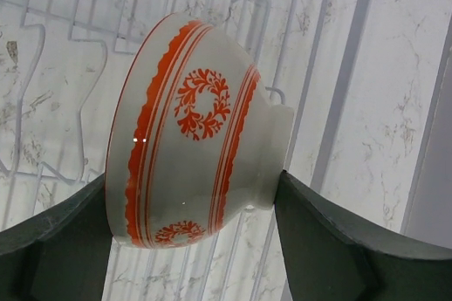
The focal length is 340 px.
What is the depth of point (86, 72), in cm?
25.9
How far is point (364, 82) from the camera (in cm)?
33.7
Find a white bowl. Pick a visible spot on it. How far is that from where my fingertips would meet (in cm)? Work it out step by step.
Where the fingertips would meet: pixel (195, 180), depth ≈ 14.9 cm
White bowl: pixel (198, 142), depth ≈ 11.5 cm
Ahead = object depth − fingertip depth = 11.5 − 14.9 = -3.4 cm
Right of the fingertips ≈ 0.1 cm
Down from the fingertips ≈ -1.7 cm
Straight-line distance = √(ahead² + right² + down²) = √((-3.4)² + 0.1² + (-1.7)²) = 3.8 cm
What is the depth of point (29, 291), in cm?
6.8
